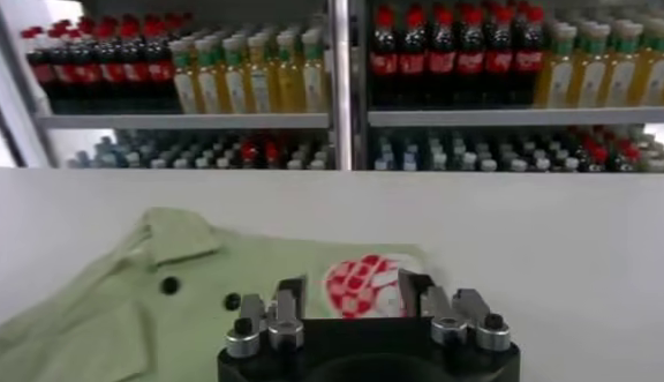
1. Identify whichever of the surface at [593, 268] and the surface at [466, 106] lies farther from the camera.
surface at [466, 106]
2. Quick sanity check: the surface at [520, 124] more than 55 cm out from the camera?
yes
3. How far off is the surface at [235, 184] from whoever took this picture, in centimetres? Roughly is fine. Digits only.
52
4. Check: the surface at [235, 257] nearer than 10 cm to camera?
no
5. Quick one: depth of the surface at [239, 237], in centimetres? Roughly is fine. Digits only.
40
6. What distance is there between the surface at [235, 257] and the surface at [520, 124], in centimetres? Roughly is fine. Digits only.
88
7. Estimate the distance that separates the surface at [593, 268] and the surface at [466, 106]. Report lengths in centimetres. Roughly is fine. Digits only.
75
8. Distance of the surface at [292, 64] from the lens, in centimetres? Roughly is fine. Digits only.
104
